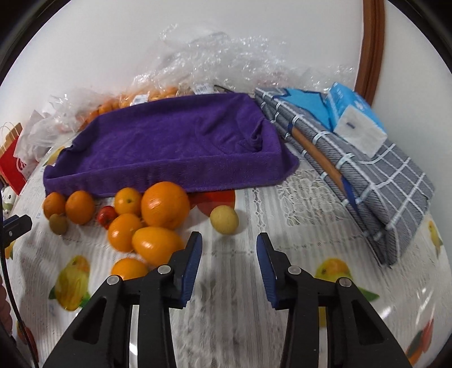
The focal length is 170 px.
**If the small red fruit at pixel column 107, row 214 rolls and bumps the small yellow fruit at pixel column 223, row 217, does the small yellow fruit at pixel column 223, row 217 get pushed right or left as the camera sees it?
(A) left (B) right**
B

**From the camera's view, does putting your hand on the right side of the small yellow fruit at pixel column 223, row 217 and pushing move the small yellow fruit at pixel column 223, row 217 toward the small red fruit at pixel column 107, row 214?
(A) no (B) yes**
B

